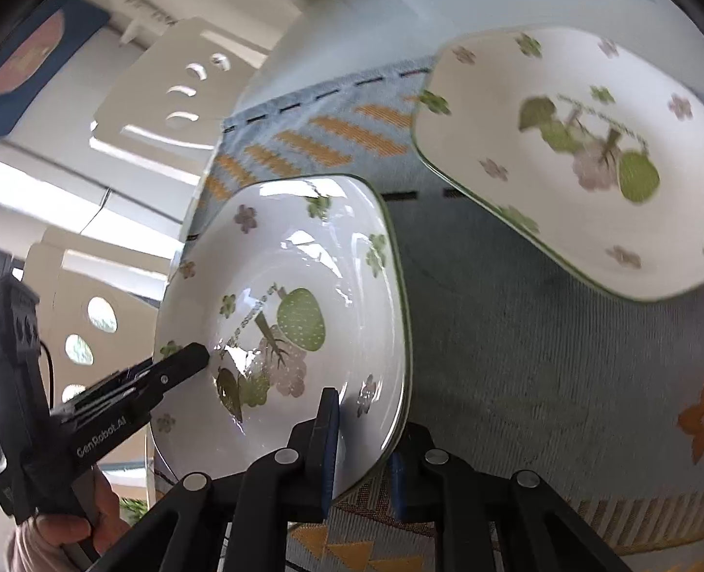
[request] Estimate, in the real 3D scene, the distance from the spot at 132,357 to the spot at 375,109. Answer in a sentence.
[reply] The Euclidean distance from the spot at 132,357 to the spot at 375,109 measures 430 millimeters.
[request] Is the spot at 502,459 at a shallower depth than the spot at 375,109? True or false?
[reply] True.
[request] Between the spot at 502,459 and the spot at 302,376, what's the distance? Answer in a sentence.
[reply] A string stretched from the spot at 502,459 to the spot at 302,376 would measure 109 millimeters.
